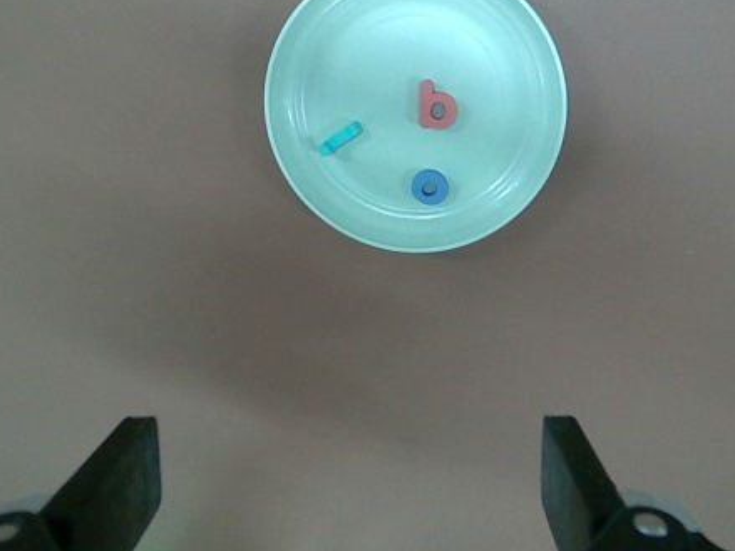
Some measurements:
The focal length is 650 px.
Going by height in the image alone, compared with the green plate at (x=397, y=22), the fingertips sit lower.
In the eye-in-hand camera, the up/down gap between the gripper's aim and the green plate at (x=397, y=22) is 6 in up.
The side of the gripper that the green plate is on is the right.
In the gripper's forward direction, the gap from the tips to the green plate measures 11 in.
